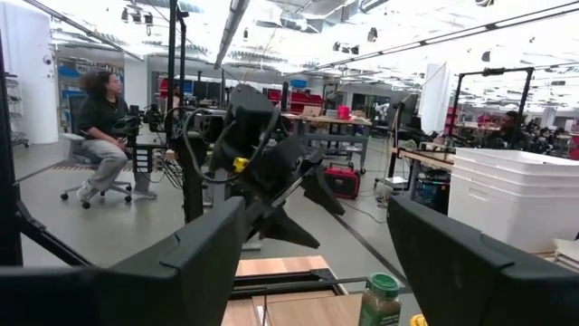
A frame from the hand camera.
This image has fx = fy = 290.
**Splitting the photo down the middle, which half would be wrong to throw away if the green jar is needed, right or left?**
right

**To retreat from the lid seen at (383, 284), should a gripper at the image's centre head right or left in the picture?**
left

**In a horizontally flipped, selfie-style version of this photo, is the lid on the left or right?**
left

